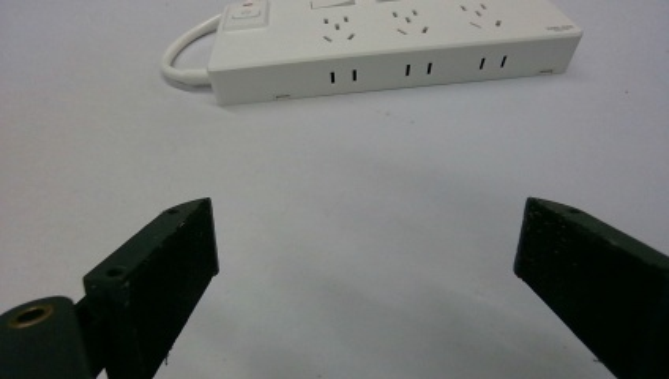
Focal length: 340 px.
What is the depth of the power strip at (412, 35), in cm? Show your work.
Physical span: about 20.9 cm
Edge pixels: (212, 55), (570, 21)
Apparent span = sqrt((570 - 212)^2 + (55 - 21)^2) = 360 px
Distance = focal length * physical span / apparent span = 340 * 20.9 / 360 = 19.7 cm
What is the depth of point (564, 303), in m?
0.080
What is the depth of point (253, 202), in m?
0.158
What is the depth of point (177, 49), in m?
0.245
